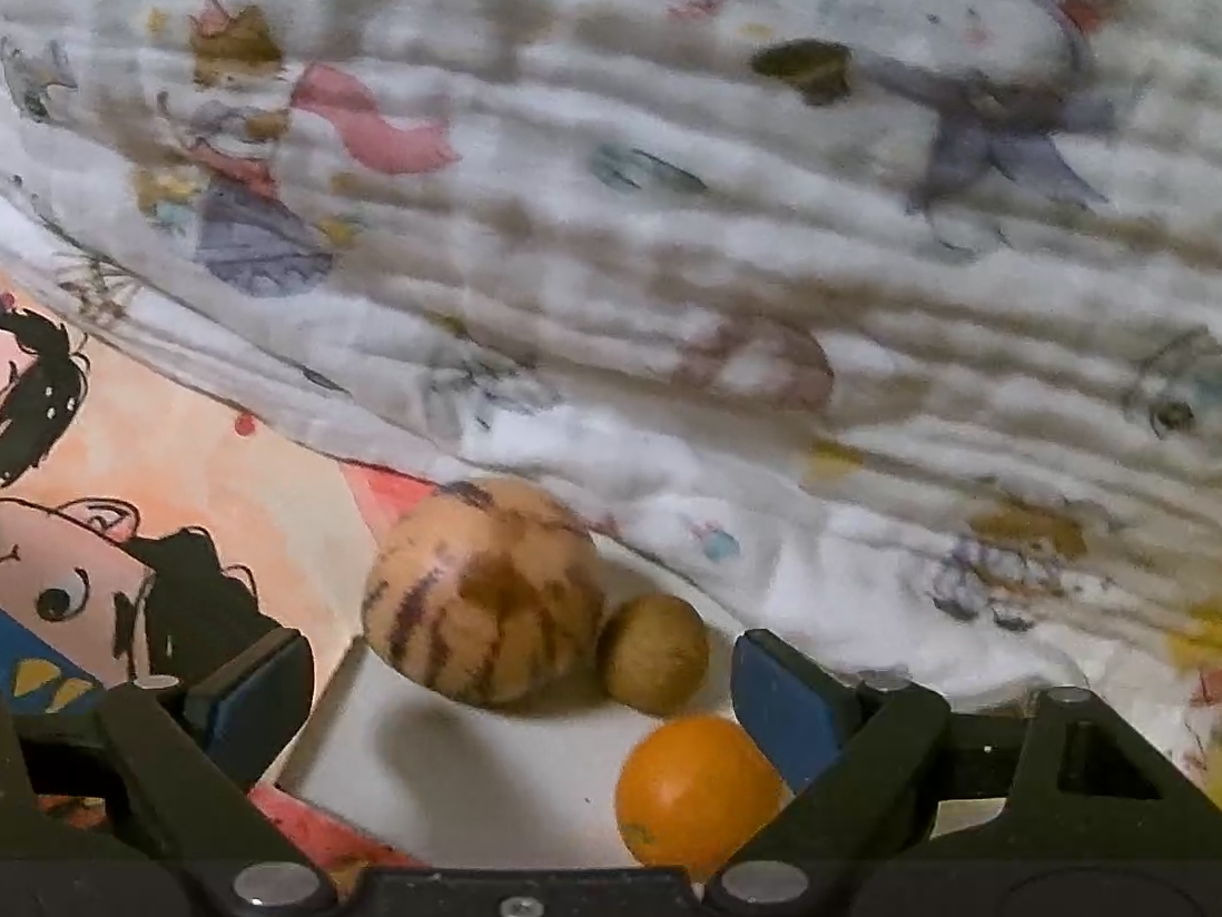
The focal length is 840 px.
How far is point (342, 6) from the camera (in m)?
0.16
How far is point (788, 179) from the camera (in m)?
0.15
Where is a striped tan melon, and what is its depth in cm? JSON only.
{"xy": [483, 592], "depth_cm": 16.4}
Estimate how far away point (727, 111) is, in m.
0.15
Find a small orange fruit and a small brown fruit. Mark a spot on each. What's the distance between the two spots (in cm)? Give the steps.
Small orange fruit: pixel (695, 792), depth ≈ 15.0 cm
Small brown fruit: pixel (653, 651), depth ≈ 18.2 cm
Offset in the image plane ≈ 2.2 cm
Depth offset = 18.2 − 15.0 = 3.2 cm
Total distance = √(offset in the image plane² + depth offset²) = √(2.2² + 3.2²) = 3.9 cm
